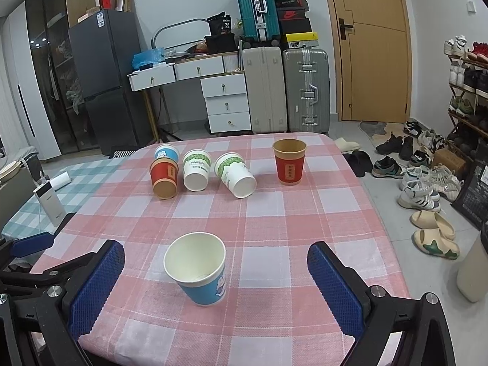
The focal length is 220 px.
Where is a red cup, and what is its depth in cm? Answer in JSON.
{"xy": [164, 180], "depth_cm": 48.4}
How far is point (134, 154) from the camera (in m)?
0.801
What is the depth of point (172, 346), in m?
0.222
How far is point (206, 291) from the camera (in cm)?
23.6
